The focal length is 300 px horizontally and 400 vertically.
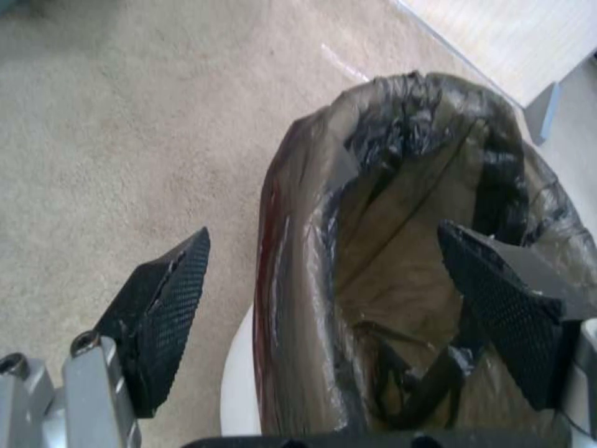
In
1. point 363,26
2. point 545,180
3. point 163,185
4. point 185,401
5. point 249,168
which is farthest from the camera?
point 363,26

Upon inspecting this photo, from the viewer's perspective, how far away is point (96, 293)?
0.298m

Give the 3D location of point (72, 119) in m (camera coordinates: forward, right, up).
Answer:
(0.350, -0.261, 0.095)

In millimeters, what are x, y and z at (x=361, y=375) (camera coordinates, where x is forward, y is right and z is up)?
(386, 82, -140)

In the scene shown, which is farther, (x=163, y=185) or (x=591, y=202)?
(x=591, y=202)

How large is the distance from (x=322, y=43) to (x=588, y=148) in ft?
4.278

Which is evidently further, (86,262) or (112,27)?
(112,27)

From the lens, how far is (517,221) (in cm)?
23.4

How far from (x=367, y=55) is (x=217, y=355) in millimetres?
618

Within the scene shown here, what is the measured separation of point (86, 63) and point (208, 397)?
0.346 meters

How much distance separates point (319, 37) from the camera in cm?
65.2

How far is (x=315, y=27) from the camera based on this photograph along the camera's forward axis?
0.660m

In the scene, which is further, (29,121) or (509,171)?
(29,121)

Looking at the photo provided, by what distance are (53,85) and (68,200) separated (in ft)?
0.394

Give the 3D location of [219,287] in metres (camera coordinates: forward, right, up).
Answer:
(0.356, -0.091, -0.052)

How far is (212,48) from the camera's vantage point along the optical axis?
1.627ft

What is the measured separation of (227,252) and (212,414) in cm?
13.8

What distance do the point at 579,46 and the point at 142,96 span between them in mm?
1262

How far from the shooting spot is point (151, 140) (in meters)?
0.386

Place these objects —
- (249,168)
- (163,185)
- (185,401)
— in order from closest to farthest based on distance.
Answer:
1. (185,401)
2. (163,185)
3. (249,168)

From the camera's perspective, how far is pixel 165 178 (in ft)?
1.233

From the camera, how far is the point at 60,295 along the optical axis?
28.4 cm

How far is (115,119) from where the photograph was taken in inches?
14.74
